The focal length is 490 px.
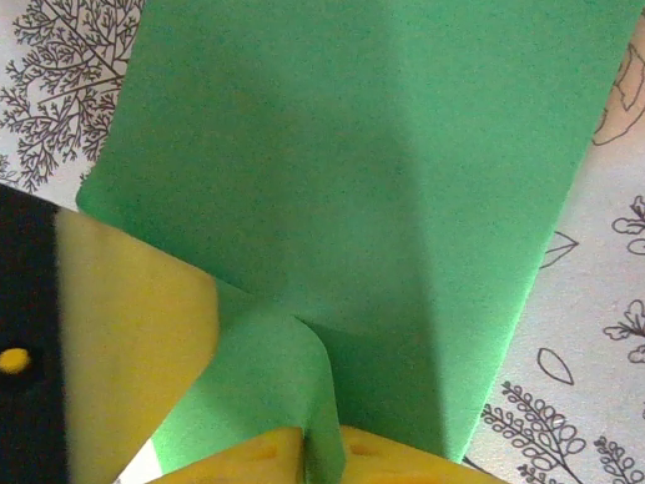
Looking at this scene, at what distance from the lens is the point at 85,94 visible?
0.385 ft

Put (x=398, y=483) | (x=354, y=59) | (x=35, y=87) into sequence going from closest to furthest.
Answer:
(x=398, y=483), (x=354, y=59), (x=35, y=87)

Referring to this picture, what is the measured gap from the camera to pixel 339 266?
0.09 m

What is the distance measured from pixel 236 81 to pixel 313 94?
0.02 metres

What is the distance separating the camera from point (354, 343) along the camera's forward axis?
0.09m

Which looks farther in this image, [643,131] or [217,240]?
[217,240]

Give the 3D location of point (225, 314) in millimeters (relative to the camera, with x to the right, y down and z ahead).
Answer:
(-20, 15, 99)

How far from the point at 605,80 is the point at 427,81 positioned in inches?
1.09

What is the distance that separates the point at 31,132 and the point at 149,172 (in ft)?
0.13

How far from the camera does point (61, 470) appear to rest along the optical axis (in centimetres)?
5.3

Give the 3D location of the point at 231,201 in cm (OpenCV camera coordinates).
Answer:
(-1.9, -0.8, 10.1)

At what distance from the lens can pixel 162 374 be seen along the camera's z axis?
0.224 ft

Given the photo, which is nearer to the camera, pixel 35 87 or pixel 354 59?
pixel 354 59

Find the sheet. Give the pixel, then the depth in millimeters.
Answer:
(406, 152), 88 millimeters

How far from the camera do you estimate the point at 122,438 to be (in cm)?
5.9

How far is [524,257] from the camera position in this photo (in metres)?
0.08

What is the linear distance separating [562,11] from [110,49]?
0.10 metres

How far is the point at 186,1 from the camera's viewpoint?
0.11 metres
